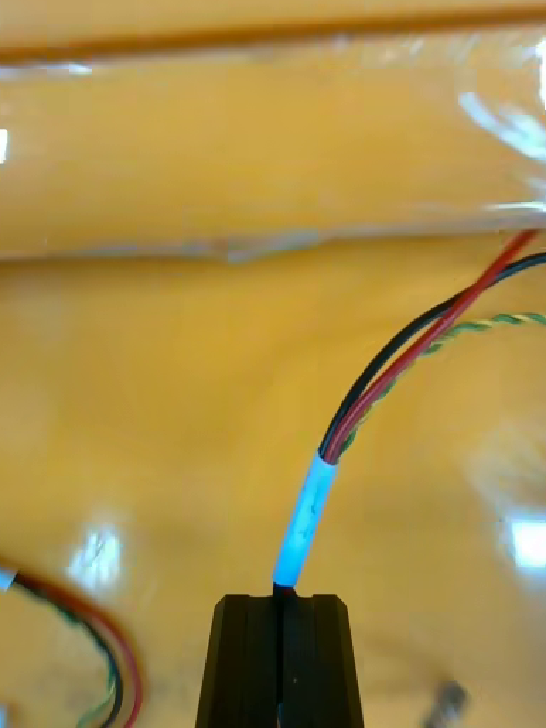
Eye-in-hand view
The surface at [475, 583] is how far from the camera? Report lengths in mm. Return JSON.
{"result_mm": 143}
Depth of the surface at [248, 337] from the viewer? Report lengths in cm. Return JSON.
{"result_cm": 11.9}
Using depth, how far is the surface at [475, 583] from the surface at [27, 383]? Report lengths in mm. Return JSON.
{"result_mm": 119}
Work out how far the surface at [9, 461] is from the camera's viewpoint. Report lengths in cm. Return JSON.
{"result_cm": 13.0}
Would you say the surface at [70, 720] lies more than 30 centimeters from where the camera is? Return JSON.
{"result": false}
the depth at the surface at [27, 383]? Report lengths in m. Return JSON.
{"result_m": 0.123}
